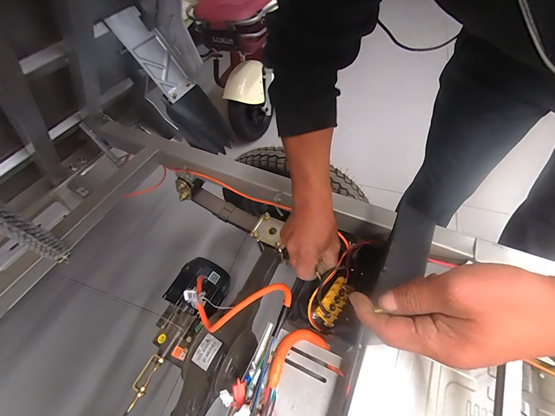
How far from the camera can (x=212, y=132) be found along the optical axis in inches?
30.66

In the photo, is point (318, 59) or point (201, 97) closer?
point (318, 59)

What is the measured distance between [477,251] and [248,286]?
0.508 m

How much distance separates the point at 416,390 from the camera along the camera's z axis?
0.558 metres

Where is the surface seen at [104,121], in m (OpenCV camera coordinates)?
(-0.509, -0.255, 0.769)

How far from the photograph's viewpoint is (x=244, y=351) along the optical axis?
587 mm

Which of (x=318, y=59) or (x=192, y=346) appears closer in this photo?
(x=318, y=59)

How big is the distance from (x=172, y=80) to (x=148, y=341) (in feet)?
2.846

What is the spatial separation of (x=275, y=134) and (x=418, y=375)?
1.298 metres

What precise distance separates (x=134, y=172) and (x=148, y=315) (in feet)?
2.060

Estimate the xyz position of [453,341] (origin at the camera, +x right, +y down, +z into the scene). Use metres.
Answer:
(0.124, 0.095, 0.185)

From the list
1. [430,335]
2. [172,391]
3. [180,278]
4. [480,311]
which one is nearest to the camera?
[480,311]

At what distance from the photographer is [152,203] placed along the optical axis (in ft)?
4.118

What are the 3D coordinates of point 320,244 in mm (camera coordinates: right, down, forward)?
(63, 53, 380)

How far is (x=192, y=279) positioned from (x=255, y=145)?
0.953 metres

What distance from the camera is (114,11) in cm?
59.9

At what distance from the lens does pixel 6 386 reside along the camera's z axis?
3.136 feet

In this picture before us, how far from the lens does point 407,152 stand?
3.010 ft

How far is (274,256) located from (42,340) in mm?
1038

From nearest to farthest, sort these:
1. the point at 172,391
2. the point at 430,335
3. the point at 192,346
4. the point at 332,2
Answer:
1. the point at 430,335
2. the point at 332,2
3. the point at 192,346
4. the point at 172,391

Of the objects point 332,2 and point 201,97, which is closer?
point 332,2

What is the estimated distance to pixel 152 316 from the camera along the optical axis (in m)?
0.972

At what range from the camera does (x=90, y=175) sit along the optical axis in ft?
2.816
